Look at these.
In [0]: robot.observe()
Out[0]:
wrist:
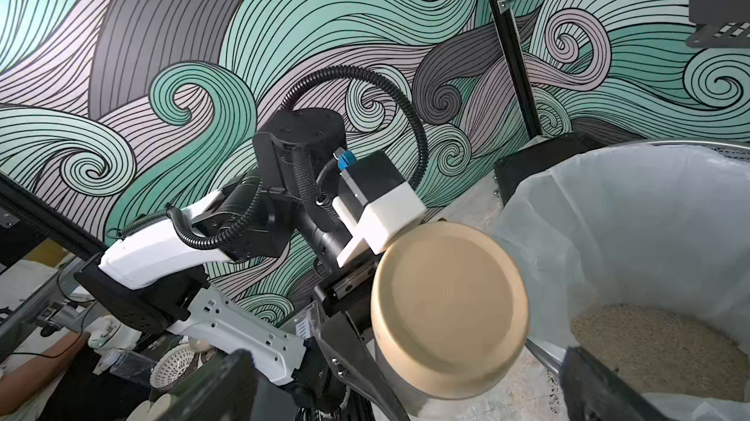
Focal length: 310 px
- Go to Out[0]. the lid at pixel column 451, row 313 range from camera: 14.5 centimeters
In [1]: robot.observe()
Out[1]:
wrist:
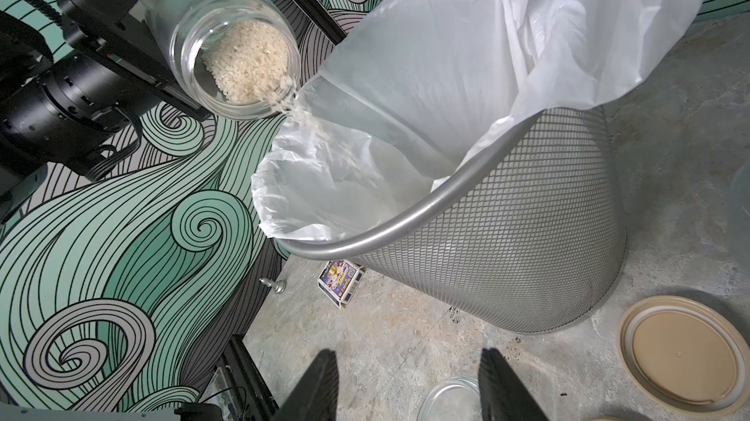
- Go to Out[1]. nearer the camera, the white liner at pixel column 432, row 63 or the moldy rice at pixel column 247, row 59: The moldy rice
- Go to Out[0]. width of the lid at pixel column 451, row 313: 7.8 centimeters
